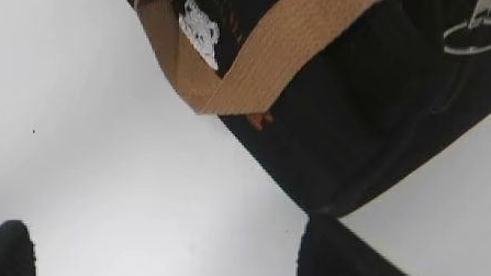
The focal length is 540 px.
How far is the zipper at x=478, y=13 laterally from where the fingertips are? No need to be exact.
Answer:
5 in right
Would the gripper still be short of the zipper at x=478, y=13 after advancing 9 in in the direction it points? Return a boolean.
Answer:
False
